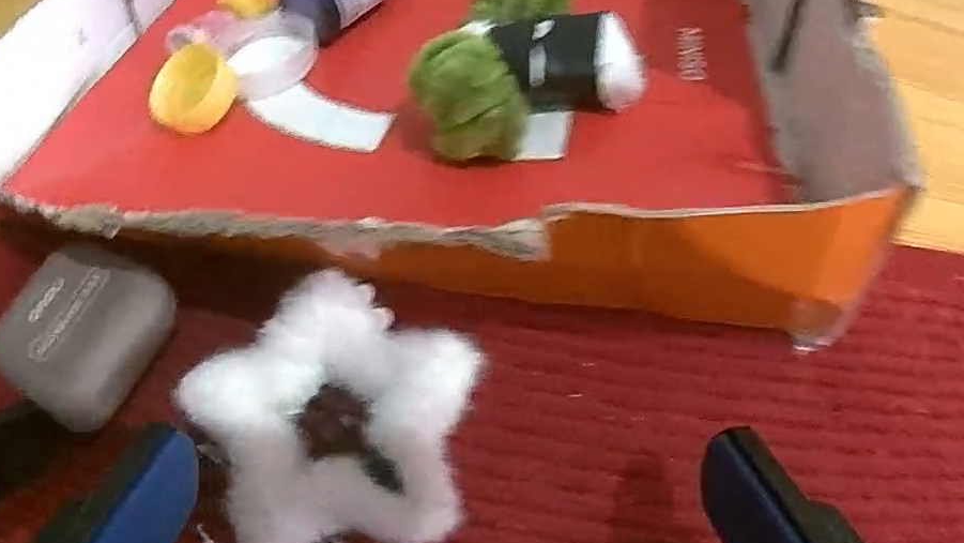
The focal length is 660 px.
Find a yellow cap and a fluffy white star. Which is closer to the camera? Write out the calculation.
Yellow cap: at (192, 94), depth: about 20.4 cm
Fluffy white star: at (329, 335), depth: about 14.4 cm
Comparison: 14.4 < 20.4
Closer to the camera: fluffy white star
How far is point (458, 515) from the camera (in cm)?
12.9
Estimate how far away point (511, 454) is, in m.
0.137
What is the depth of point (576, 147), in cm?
18.6
